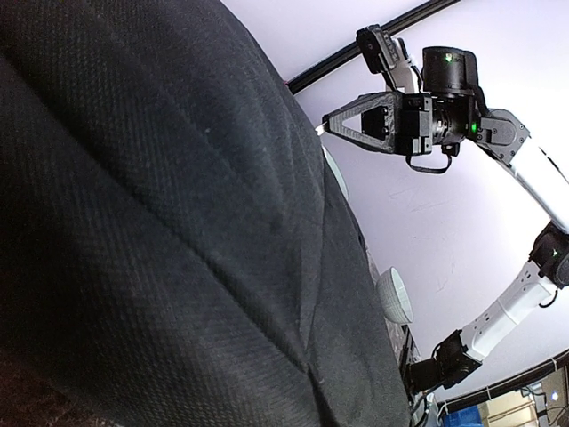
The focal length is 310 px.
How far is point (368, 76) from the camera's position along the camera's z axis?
75.2 centimetres

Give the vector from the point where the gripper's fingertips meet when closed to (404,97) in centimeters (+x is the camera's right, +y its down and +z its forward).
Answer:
(13.2, -17.8, 19.6)

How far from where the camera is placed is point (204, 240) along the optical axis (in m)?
0.071

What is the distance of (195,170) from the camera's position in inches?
2.94

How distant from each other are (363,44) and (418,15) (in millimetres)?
569

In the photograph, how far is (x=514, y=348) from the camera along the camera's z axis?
58.5cm

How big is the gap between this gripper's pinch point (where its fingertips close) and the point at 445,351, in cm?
53.0

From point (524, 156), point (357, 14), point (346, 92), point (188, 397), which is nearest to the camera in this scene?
point (188, 397)

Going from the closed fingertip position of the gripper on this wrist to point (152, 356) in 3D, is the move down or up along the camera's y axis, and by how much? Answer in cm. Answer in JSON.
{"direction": "up", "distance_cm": 2.7}

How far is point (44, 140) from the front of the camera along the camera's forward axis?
4.5 cm

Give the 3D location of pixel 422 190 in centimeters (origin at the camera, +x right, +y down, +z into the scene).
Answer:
(36.2, -5.9, 69.8)

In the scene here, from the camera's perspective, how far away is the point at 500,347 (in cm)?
60.4

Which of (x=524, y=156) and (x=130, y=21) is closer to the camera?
(x=130, y=21)

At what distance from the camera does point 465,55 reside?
0.946 ft

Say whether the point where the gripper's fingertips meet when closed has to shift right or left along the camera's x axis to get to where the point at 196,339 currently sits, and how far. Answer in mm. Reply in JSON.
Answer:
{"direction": "left", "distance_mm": 19}

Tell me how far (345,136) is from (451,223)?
529 mm

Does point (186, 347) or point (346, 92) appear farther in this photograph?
point (346, 92)

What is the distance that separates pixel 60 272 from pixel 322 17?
29.07 inches

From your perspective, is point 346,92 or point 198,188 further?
point 346,92

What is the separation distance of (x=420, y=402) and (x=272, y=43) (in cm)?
72.3

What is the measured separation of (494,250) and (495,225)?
0.062 m

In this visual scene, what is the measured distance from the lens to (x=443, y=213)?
0.675 metres

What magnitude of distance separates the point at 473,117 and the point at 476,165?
0.407 metres

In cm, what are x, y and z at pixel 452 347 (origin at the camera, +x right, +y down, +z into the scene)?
(32.3, 24.3, 45.9)

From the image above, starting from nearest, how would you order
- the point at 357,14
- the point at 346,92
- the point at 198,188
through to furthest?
the point at 198,188
the point at 357,14
the point at 346,92

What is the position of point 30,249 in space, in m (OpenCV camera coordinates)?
(-0.045, 0.006, 0.043)

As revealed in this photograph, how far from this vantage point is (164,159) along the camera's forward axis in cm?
6.6
